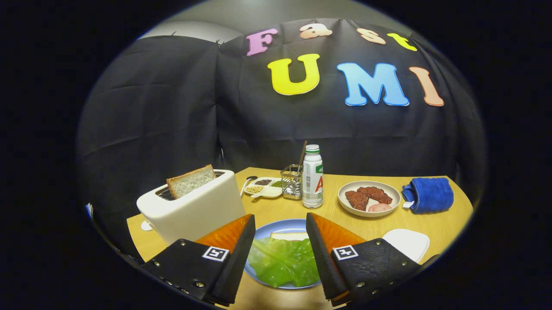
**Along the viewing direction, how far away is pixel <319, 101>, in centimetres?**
67.2 cm from the camera.

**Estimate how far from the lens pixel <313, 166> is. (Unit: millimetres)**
About 369 mm.

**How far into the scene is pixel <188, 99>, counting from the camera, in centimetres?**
That's 72.1 cm.

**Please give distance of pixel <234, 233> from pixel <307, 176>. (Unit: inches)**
My estimate is 12.2 in.

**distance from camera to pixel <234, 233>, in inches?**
Around 3.8 in.

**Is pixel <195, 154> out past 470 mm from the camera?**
yes

